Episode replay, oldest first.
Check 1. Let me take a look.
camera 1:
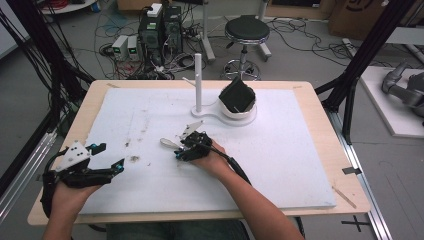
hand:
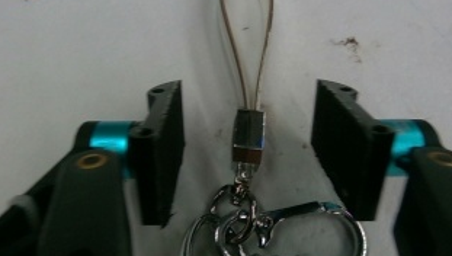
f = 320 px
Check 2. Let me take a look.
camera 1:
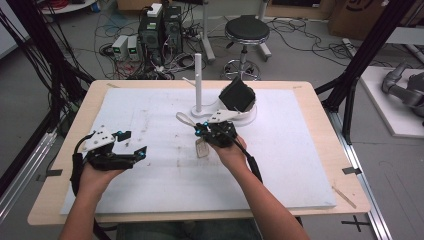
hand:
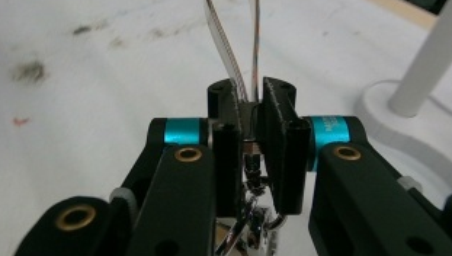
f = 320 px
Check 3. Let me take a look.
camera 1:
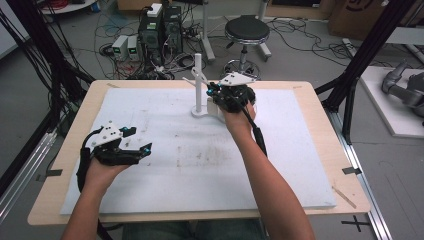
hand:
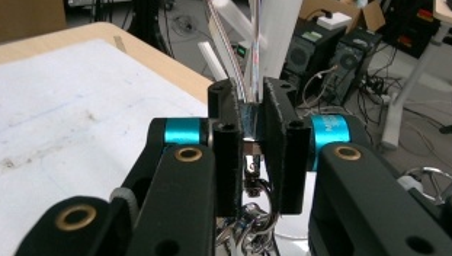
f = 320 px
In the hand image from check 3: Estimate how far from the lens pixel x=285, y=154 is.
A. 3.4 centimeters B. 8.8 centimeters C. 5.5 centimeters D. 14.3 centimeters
B. 8.8 centimeters
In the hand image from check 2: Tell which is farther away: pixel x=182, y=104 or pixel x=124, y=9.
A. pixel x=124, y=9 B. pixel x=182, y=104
A. pixel x=124, y=9
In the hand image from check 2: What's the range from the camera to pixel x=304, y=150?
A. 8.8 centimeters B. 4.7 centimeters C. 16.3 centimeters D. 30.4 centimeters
A. 8.8 centimeters
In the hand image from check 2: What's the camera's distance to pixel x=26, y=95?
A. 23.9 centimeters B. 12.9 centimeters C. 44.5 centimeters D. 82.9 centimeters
A. 23.9 centimeters
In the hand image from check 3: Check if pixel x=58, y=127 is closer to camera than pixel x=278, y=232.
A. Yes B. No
B. No
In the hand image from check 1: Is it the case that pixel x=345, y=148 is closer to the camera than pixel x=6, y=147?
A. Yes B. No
A. Yes
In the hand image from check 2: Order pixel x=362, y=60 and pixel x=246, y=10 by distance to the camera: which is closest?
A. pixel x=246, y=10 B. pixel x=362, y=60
B. pixel x=362, y=60
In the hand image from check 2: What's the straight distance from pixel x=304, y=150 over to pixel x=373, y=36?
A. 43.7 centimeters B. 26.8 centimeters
B. 26.8 centimeters
